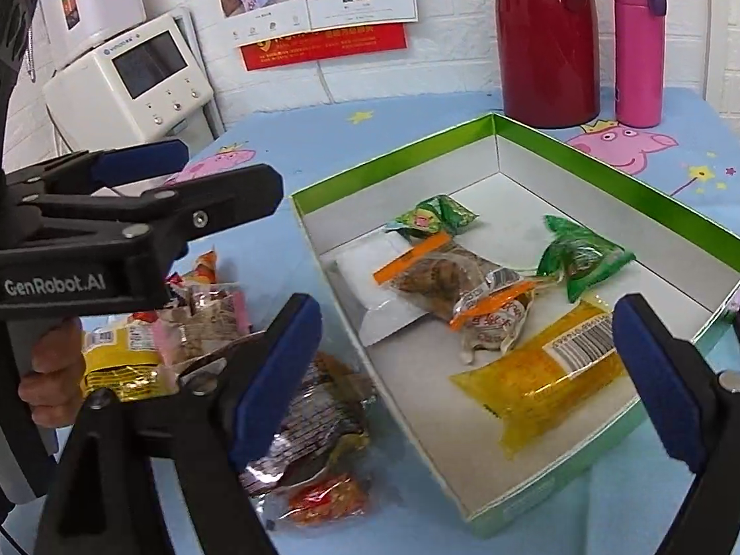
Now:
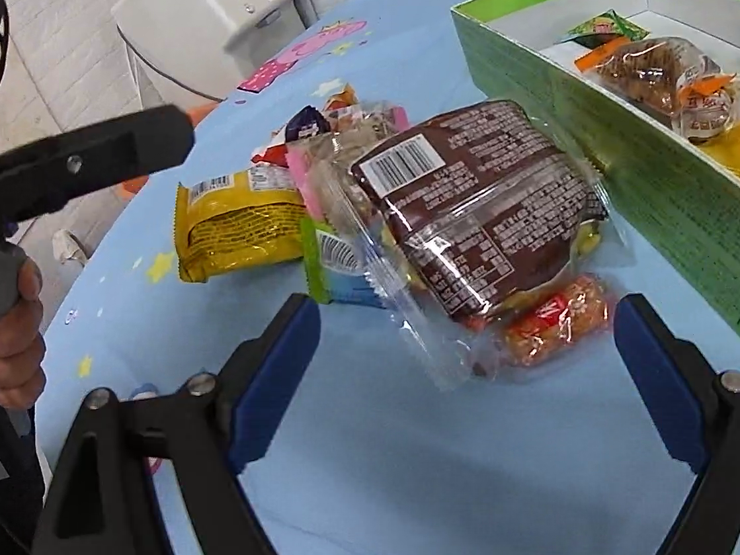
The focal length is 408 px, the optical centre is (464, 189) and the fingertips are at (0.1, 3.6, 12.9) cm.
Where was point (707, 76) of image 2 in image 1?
[499, 289]
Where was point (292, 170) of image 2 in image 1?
[158, 336]
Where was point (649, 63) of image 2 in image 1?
[437, 282]
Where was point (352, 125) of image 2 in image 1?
[195, 315]
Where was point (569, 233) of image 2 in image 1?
[323, 449]
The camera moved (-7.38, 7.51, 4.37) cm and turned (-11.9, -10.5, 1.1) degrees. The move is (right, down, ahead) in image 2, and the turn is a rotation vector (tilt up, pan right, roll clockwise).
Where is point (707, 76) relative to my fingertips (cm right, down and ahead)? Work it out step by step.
Same point in image 1: (499, 289)
Lens distortion: too large to triangulate
Estimated depth ≈ 19.4 cm
Right of the camera ≈ 13.8 cm
Down from the camera ≈ -6.4 cm
Offset = (right, down, depth) - fingertips = (13.8, -6.4, 19.4) - (0.1, 3.6, 12.9) = (13.7, -10.0, 6.5) cm
Between the fingers? no
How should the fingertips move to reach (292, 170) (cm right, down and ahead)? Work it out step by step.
Same point in image 1: (158, 336)
Lens distortion: too large to triangulate
Estimated depth ≈ 23.7 cm
Right of the camera ≈ -10.6 cm
Down from the camera ≈ -1.2 cm
Offset = (right, down, depth) - fingertips = (-10.6, -1.2, 23.7) - (0.1, 3.6, 12.9) = (-10.7, -4.8, 10.8) cm
Between the fingers? no
